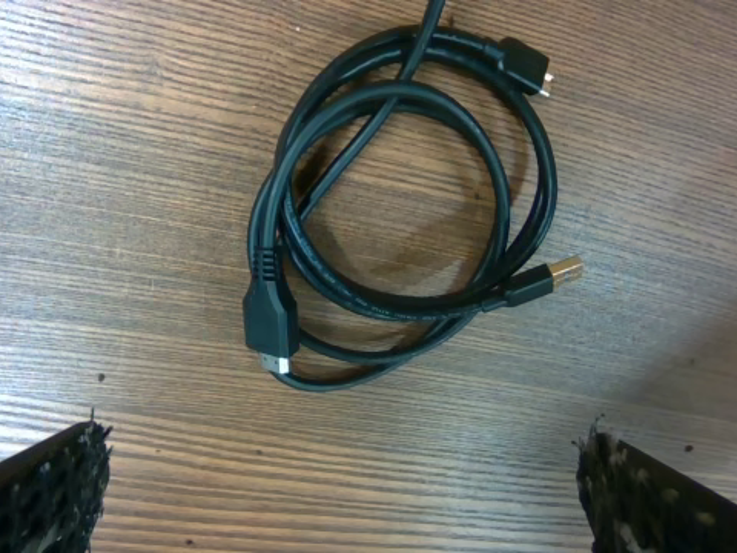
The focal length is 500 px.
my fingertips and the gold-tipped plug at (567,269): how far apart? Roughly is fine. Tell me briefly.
Something like 13 centimeters.
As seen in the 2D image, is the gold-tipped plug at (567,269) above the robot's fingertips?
Yes.
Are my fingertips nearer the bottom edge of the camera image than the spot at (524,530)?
No.
